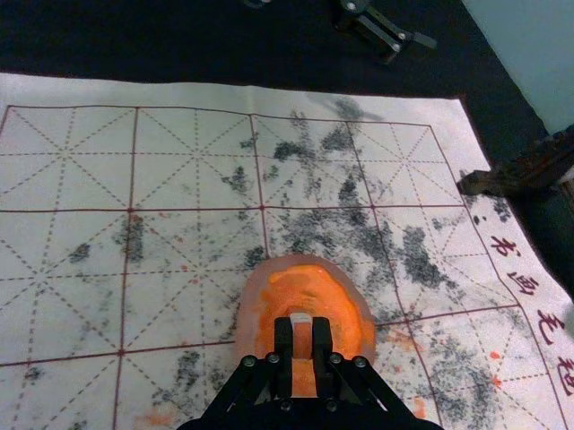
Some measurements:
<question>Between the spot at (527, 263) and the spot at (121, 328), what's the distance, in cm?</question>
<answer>33.0 cm</answer>
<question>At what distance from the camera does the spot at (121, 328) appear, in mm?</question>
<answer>218 mm</answer>
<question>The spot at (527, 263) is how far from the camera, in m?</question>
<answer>0.309 m</answer>
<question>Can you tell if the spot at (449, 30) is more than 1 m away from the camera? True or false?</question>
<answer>false</answer>
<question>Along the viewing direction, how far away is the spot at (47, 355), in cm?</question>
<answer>20.3 cm</answer>
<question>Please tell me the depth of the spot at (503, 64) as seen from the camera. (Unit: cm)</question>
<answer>46.5 cm</answer>
